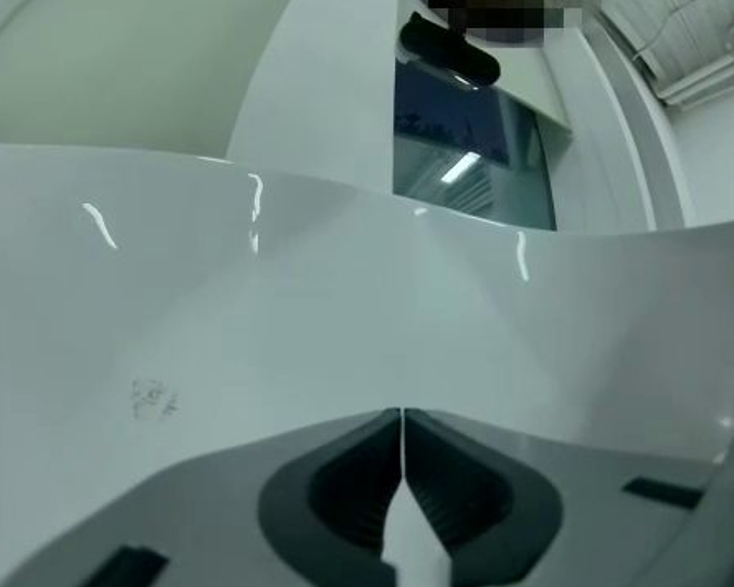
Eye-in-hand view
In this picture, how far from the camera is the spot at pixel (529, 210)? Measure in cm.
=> 87.0cm.
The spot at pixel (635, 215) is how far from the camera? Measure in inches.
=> 20.1in.
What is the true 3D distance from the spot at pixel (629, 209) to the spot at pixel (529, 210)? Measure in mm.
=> 394mm.
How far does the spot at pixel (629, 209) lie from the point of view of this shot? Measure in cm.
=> 53.0cm.
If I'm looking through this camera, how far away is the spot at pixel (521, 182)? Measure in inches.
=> 34.2in.
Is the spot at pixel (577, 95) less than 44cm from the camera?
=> Nope.
